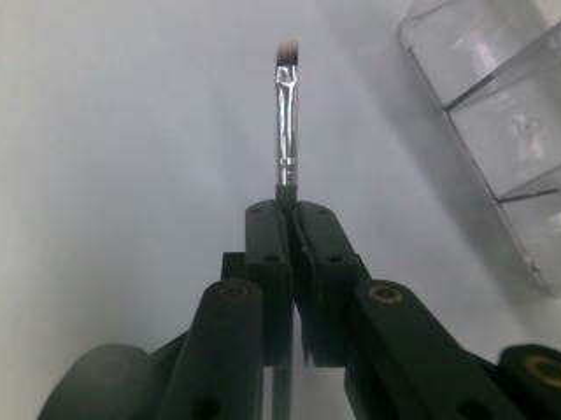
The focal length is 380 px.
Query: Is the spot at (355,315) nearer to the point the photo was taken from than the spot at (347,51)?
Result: yes
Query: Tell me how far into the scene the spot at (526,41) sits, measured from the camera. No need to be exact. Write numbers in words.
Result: one hundred sixty-one millimetres
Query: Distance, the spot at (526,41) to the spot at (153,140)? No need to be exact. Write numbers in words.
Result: one hundred fifty-seven millimetres
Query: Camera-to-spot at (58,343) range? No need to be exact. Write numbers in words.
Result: one hundred forty-three millimetres
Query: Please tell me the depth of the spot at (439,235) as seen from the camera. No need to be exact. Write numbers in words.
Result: one hundred fifty-five millimetres
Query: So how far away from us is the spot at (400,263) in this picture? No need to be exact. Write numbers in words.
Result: one hundred fifty-three millimetres
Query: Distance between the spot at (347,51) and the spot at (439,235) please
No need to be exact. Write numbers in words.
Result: eighty-four millimetres
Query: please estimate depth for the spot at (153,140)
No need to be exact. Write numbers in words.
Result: one hundred fifty-two millimetres
